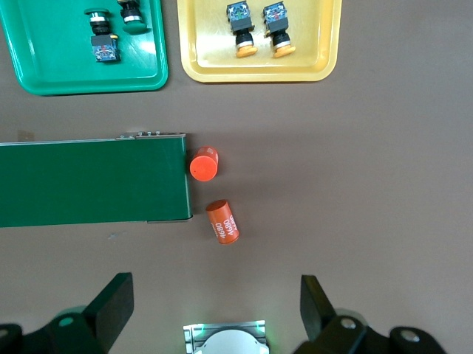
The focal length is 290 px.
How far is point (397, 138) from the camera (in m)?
0.564
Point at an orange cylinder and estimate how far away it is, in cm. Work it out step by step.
Location: (219, 212)
Edge pixels: (215, 201), (230, 242)
Size in the image = √((230 − 215)² + (242 − 201)²) = 44 px
Actual size ≈ 8.9 cm
Distance from the camera = focal length × actual size / size in the image = 290 × 8.9 / 44 = 58.7 cm
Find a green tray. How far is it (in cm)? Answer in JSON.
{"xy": [48, 32], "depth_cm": 48.1}
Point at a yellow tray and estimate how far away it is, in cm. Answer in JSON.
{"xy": [209, 59], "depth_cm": 50.6}
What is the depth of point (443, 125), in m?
0.560
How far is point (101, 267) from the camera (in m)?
0.623
